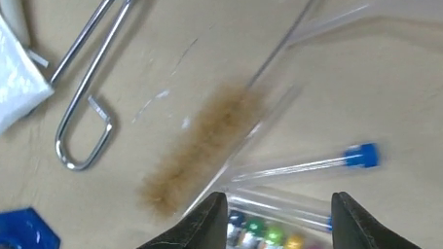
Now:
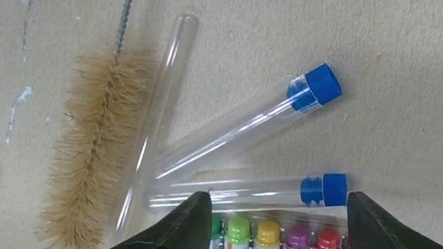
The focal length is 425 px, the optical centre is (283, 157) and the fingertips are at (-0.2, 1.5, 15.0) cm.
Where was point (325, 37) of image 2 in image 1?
[378, 127]
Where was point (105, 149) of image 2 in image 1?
[211, 148]
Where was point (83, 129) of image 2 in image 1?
[200, 131]
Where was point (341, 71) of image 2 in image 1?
[381, 151]
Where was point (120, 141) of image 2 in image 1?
[223, 147]
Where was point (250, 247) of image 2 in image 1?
[279, 248]
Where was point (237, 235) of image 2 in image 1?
[273, 238]
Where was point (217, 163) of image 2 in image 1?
[276, 184]
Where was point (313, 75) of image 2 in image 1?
[364, 147]
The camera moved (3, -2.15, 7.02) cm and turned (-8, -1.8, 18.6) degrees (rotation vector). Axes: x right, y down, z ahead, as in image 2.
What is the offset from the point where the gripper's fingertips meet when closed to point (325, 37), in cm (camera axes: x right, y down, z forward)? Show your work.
In image 1: (378, 127)
Lens distortion: small
With the camera's turn undone = (378, 127) rotated by (8, 1.8, -18.6) degrees = (370, 35)
Shift in x = 370 − 325 = 45 px
Pixels from centre = 370 − 283 = 87 px
Depth = (focal length × move right − pixels from centre × move ahead) ÷ shift = (425 × 3 − 87 × 7.02) ÷ 45 = (1275 − 610.74) ÷ 45 = 664.26 ÷ 45 = 14.8 cm
Right of the camera = (x − centre x) × depth ÷ focal length = (325 − 283) × 14.8 ÷ 425 = 1.5 cm
Down from the camera = (y − centre y) × depth ÷ focal length = (37 − 157) × 14.8 ÷ 425 = -4.2 cm
Offset = (right, down, depth) − fingertips = (1.5, -4.2, 14.8) − (-0.2, 1.5, 15.0) = (1.7, -5.7, -0.2) cm
Would closing now pinch that exact spot? no
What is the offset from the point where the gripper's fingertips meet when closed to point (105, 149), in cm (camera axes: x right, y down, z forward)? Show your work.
In image 1: (211, 148)
Lens distortion: small
With the camera's turn undone = (211, 148) rotated by (8, 1.8, -18.6) degrees = (215, 111)
Shift in x = 215 − 105 = 110 px
Pixels from centre = 215 − 283 = -68 px
Depth = (focal length × move right − pixels from centre × move ahead) ÷ shift = (425 × 3 − (-68) × 7.02) ÷ 110 = (1275 − (-477.36)) ÷ 110 = 1752.36 ÷ 110 = 15.9 cm
Right of the camera = (x − centre x) × depth ÷ focal length = (105 − 283) × 15.9 ÷ 425 = -6.7 cm
Down from the camera = (y − centre y) × depth ÷ focal length = (149 − 157) × 15.9 ÷ 425 = -0.3 cm
Offset = (right, down, depth) − fingertips = (-6.7, -0.3, 15.9) − (-0.2, 1.5, 15.0) = (-6.5, -1.8, 0.9) cm
Would closing now pinch that exact spot? no
